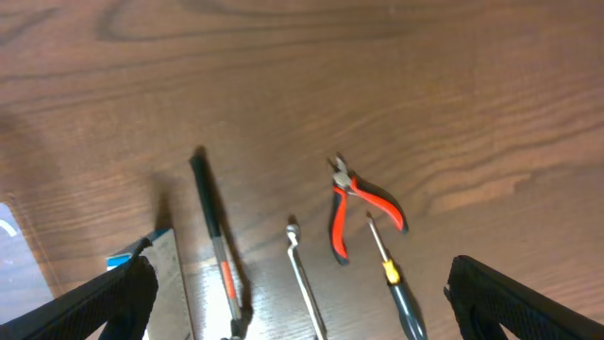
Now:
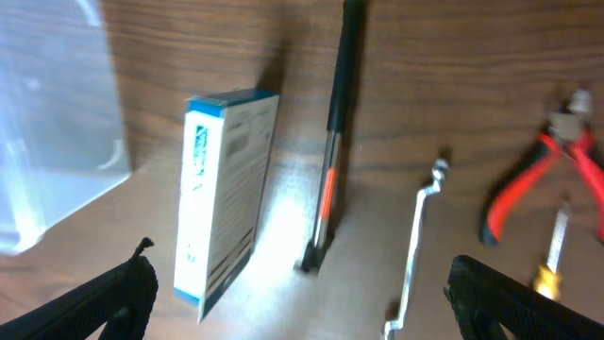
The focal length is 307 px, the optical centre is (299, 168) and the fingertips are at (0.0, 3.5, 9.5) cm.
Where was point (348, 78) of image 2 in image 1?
[210, 201]
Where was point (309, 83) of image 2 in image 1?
[189, 213]
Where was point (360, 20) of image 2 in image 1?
[203, 166]
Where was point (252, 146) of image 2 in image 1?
[163, 271]
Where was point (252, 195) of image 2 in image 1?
[178, 307]
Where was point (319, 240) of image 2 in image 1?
[236, 315]
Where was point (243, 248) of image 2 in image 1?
out of view
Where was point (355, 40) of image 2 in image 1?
[205, 177]
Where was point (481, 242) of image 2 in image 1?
[341, 264]
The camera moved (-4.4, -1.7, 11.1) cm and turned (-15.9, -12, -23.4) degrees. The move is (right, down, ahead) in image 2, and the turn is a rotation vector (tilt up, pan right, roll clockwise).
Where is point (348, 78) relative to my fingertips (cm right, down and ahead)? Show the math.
Same point in image 1: (210, 201)
Lens distortion: small
Without the rotation = (210, 201) rotated by (15.9, 12, 23.4) degrees = (286, 93)
Shift in x = 286 - 348 = -62 px
Pixels from centre = 286 - 299 = -13 px
Depth = (focal length × move right - pixels from centre × move ahead) / shift = (307 × (-4.4) - (-13) × 11.1) / (-62) = (-1350.8 - (-144.3)) / (-62) = -1206.5 / (-62) = 19.5 cm
Right of the camera = (x - centre x) × depth / focal length = (348 - 299) × 19.5 / 307 = 3.1 cm
Down from the camera = (y - centre y) × depth / focal length = (78 - 168) × 19.5 / 307 = -5.7 cm
Offset = (right, down, depth) - fingertips = (3.1, -5.7, 19.5) - (0.0, 3.5, 9.5) = (3.1, -9.2, 10.0) cm
Between the fingers? no
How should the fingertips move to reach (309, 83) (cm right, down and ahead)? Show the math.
Same point in image 1: (189, 213)
Lens distortion: small
Without the rotation = (189, 213) rotated by (15.9, 12, 23.4) degrees = (264, 96)
Shift in x = 264 - 309 = -45 px
Pixels from centre = 264 - 299 = -35 px
Depth = (focal length × move right - pixels from centre × move ahead) / shift = (307 × (-4.4) - (-35) × 11.1) / (-45) = (-1350.8 - (-388.5)) / (-45) = -962.3 / (-45) = 21.4 cm
Right of the camera = (x - centre x) × depth / focal length = (309 - 299) × 21.4 / 307 = 0.7 cm
Down from the camera = (y - centre y) × depth / focal length = (83 - 168) × 21.4 / 307 = -5.9 cm
Offset = (right, down, depth) - fingertips = (0.7, -5.9, 21.4) - (0.0, 3.5, 9.5) = (0.7, -9.4, 11.9) cm
Between the fingers? no
